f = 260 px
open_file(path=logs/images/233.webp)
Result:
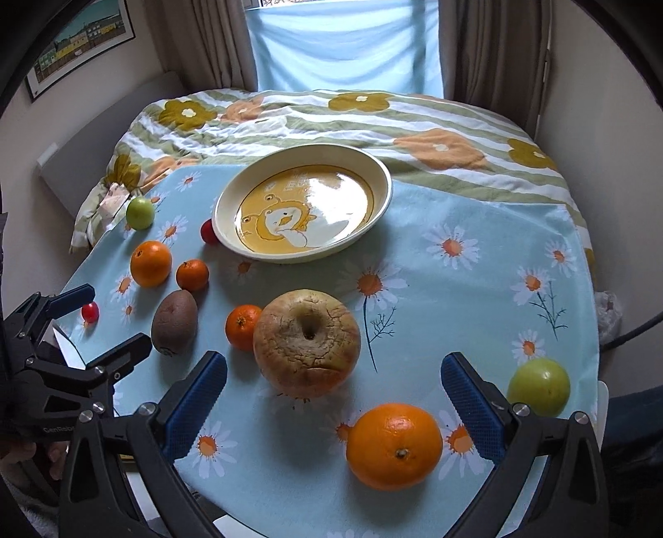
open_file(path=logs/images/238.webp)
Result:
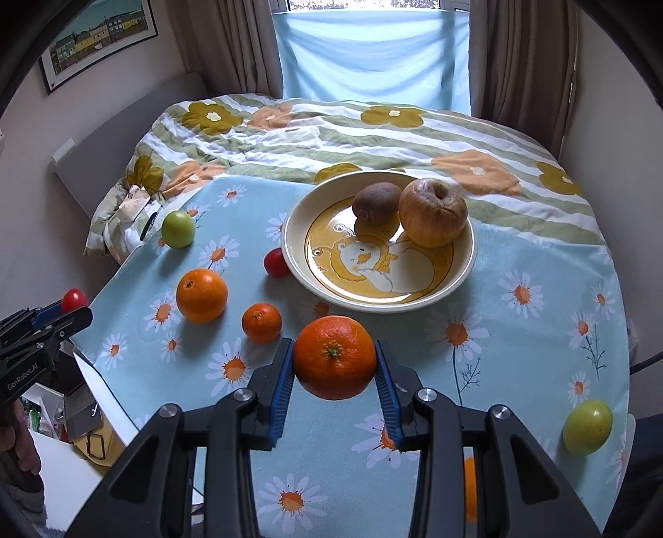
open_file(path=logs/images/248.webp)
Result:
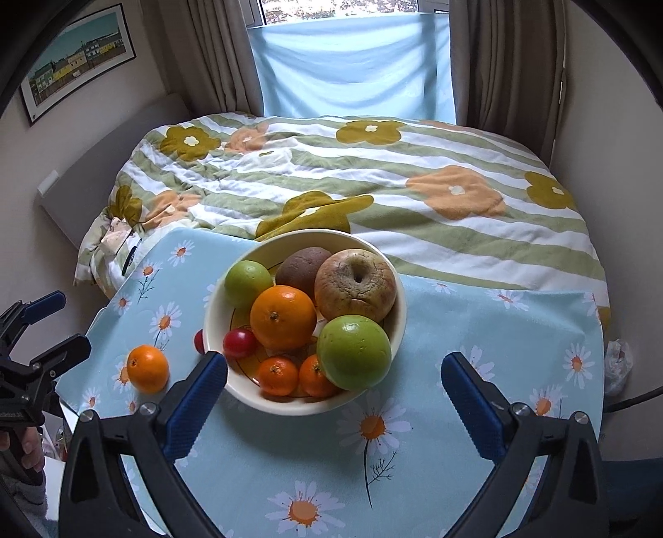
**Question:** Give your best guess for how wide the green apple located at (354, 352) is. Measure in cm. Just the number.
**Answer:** 5.2

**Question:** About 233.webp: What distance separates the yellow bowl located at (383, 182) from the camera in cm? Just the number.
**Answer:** 25.5

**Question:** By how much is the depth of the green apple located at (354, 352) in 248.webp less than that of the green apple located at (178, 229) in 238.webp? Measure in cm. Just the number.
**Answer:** 13.8

